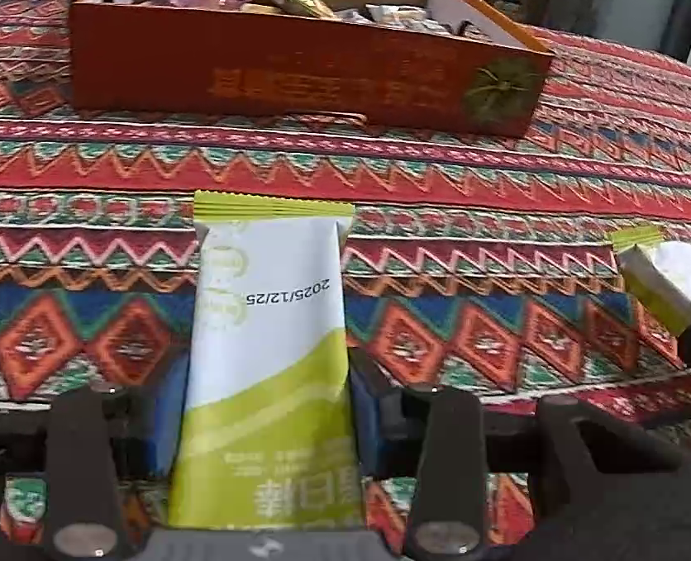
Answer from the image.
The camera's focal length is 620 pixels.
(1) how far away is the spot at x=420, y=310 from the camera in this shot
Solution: approximately 26.6 cm
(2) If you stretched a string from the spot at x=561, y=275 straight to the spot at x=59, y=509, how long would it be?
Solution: approximately 28.7 cm
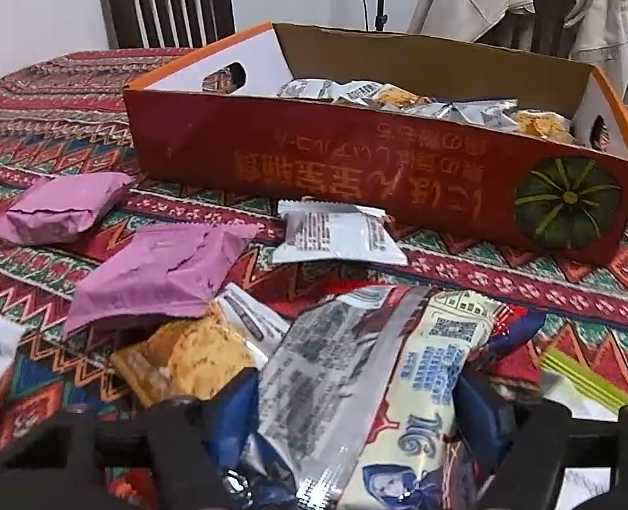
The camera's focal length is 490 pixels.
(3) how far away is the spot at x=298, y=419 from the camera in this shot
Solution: approximately 11.3 cm
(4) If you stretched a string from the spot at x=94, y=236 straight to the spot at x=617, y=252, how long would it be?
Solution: approximately 32.1 cm
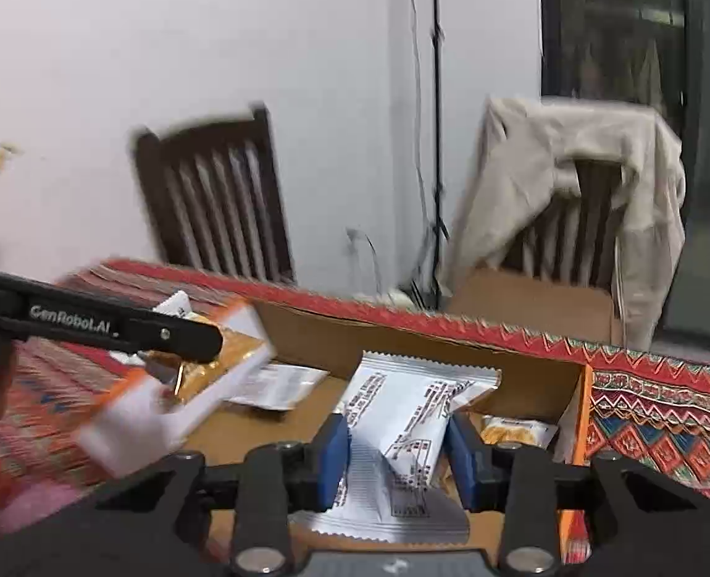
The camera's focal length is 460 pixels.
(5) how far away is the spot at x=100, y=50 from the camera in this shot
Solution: approximately 68.6 cm
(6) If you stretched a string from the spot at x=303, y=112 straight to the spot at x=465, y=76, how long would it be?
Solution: approximately 64.7 cm
